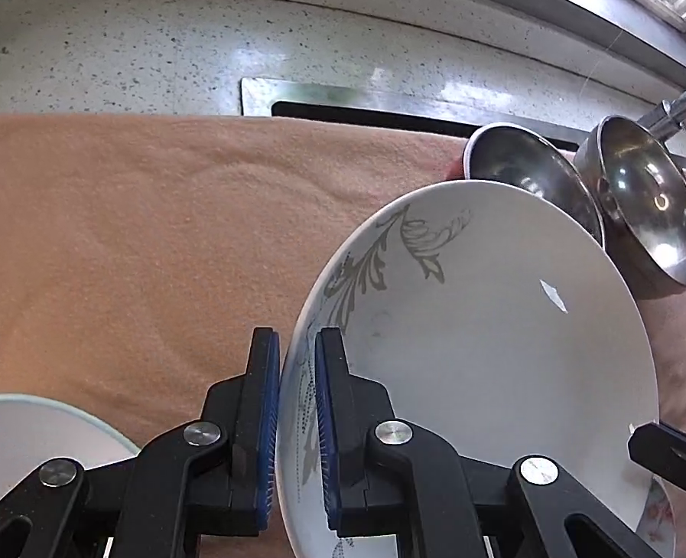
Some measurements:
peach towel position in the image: (x=124, y=232)
